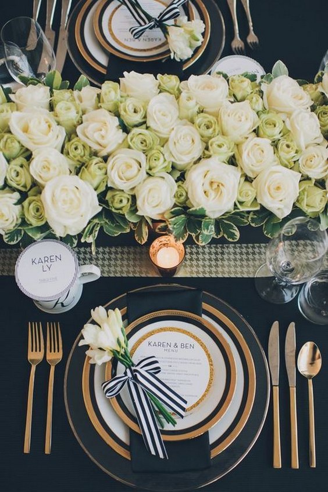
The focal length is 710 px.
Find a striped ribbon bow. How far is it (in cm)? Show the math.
Pixel: (142, 401)
Endpoints: (134, 365), (167, 458)
Apparent size = √((167 - 134)² + (458 - 365)²) = 99 px
True size ≈ 14.8 cm
Depth = focal length × true size / apparent size = 710 × 14.8 / 99 = 106.1 cm
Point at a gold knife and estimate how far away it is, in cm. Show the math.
Pixel: (274, 390)
Endpoints: (274, 321), (277, 467)
Apparent size = √((277 - 274)² + (467 - 321)²) = 146 px
True size ≈ 23.3 cm
Depth = focal length × true size / apparent size = 710 × 23.3 / 146 = 113.3 cm
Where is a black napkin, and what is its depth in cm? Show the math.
Pixel: (177, 449)
Endpoints: (161, 290), (172, 471)
Apparent size = √((172 - 161)² + (471 - 290)²) = 181 px
True size ≈ 27.5 cm
Depth = focal length × true size / apparent size = 710 × 27.5 / 181 = 107.9 cm
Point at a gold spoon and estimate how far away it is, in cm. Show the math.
Pixel: (310, 372)
Endpoints: (309, 342), (312, 467)
Apparent size = √((312 - 309)² + (467 - 342)²) = 125 px
True size ≈ 20.2 cm
Depth = focal length × true size / apparent size = 710 × 20.2 / 125 = 114.7 cm
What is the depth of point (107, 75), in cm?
130.3
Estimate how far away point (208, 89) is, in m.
1.033
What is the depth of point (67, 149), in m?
1.019
